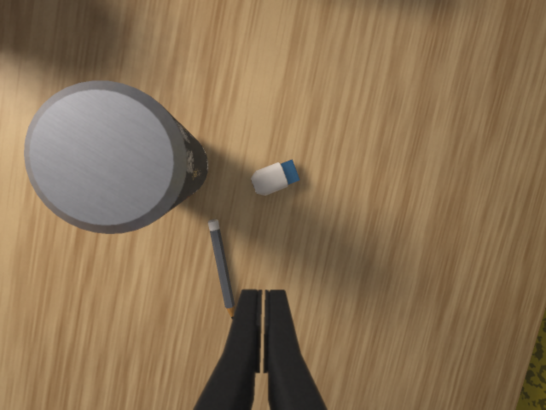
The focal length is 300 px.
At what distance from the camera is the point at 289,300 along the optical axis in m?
0.259

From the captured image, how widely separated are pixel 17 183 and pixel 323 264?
9.62 inches

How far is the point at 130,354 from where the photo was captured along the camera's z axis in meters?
0.244

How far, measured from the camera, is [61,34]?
210 millimetres

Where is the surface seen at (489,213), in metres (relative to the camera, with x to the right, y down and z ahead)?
(0.204, 0.008, 0.280)

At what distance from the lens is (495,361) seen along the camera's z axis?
30.1cm

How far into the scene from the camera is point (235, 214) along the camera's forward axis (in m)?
0.243

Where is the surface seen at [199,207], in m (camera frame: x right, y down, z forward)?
(-0.059, 0.002, 0.238)

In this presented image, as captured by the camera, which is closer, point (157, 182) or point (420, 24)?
point (157, 182)

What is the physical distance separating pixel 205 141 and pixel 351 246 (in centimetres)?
15.3

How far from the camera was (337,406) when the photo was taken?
27.9cm

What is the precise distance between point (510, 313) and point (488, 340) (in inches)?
1.38

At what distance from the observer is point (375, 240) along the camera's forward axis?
0.265 m

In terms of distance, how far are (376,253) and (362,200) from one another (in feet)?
0.166

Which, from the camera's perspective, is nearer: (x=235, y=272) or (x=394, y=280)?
(x=235, y=272)

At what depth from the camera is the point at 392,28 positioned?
0.245 metres

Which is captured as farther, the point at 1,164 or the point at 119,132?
the point at 1,164
